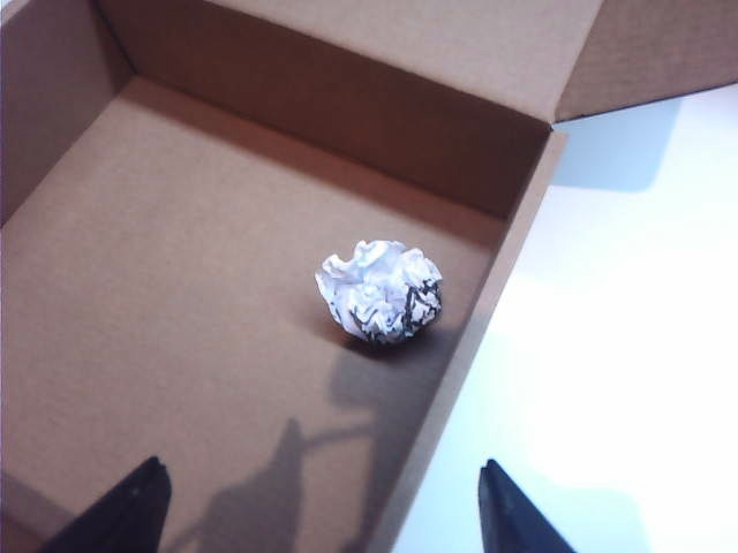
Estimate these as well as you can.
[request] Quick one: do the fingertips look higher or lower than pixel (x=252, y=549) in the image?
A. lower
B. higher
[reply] B. higher
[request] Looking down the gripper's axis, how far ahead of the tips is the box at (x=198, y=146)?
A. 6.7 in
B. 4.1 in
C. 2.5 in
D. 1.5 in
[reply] A. 6.7 in
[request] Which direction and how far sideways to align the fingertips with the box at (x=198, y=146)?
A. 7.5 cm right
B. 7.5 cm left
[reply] B. 7.5 cm left
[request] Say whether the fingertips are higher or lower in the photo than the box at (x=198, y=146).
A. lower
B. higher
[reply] A. lower
